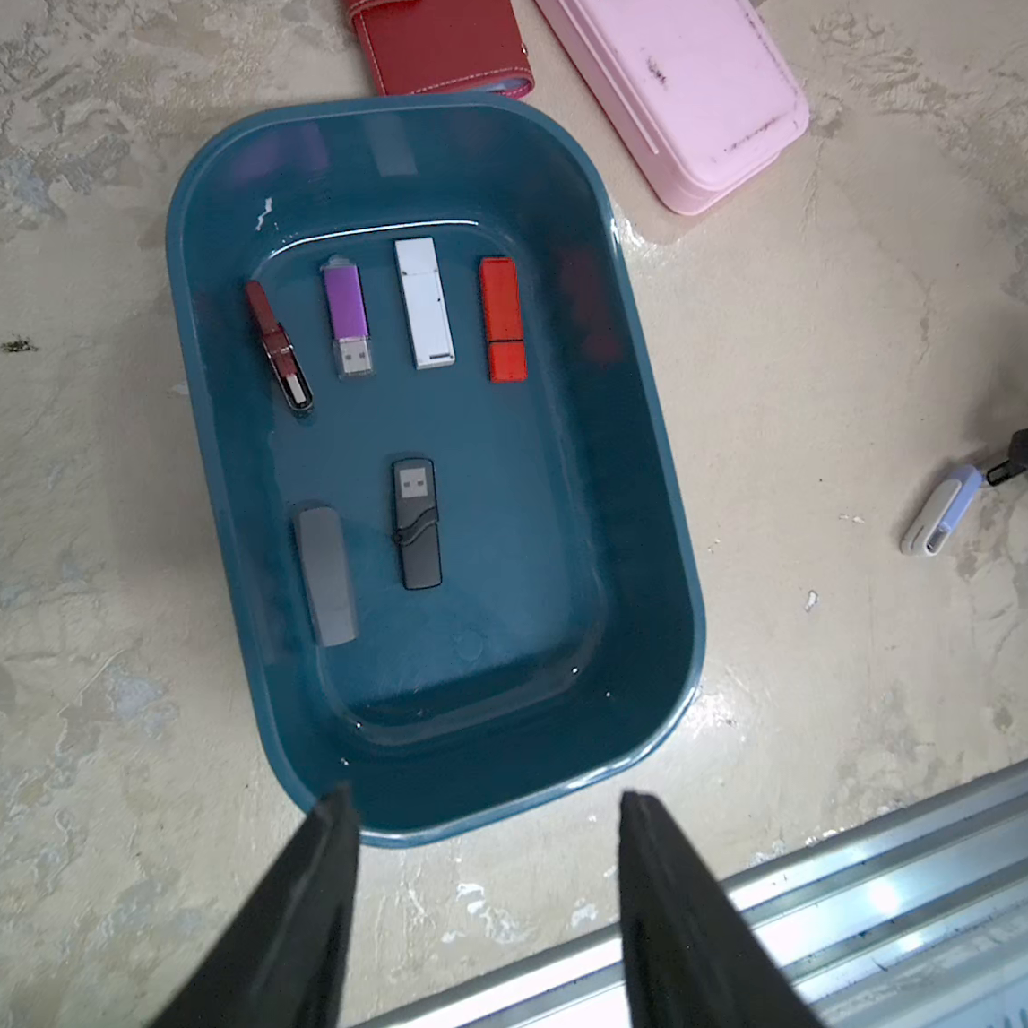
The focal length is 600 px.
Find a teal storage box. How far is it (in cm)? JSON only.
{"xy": [648, 521], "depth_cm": 25.0}
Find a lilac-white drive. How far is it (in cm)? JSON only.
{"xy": [943, 512], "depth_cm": 32.7}
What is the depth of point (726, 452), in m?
0.312
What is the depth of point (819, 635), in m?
0.314
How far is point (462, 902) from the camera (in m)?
0.262
